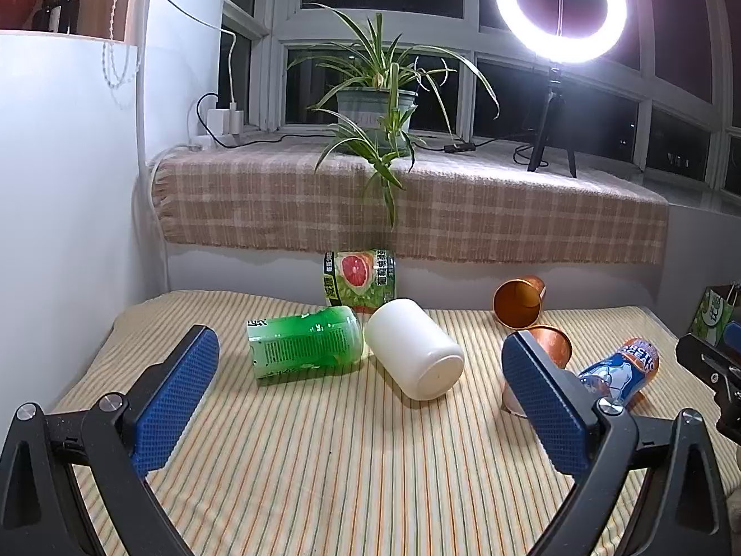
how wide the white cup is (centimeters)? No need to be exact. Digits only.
7

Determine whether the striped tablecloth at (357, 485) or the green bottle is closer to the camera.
striped tablecloth

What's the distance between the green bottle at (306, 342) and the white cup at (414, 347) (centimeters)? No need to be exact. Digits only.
11

